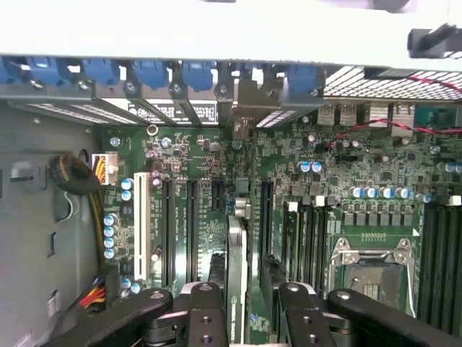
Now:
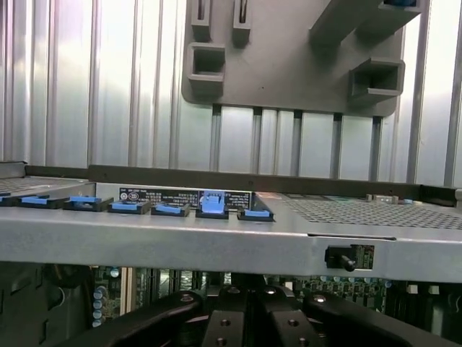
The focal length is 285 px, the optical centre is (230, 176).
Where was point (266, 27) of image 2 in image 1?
out of view
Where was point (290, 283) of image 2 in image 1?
[322, 197]
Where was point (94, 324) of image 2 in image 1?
[106, 255]
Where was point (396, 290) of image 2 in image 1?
[436, 204]
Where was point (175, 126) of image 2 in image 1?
hidden
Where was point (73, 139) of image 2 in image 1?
hidden
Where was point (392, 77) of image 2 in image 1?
out of view
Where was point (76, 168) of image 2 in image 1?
hidden
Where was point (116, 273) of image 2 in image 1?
[128, 196]
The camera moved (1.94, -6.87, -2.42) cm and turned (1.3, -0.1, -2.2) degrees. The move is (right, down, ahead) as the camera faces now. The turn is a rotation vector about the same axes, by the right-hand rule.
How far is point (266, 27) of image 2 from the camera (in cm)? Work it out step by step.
Same point in image 1: out of view, so can't triangulate
Depth ≈ 26.6 cm
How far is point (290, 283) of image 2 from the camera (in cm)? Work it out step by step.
Same point in image 1: (322, 197)
Lens distortion: small
Corrected for the turn = (322, 197) rotated by (-1.3, 0.1, 2.2) degrees = (322, 207)
Parallax in y = 207 − 283 = -76 px
Pixels from centre = 207 − 176 = 31 px
Depth = (focal length × move down − pixels from centre × move ahead) ÷ parallax = (285 × (-6.87) − 31 × (-2.42)) ÷ (-76) = (-1957.95 − (-75.02)) ÷ (-76) = -1882.93 ÷ (-76) = 24.8 cm
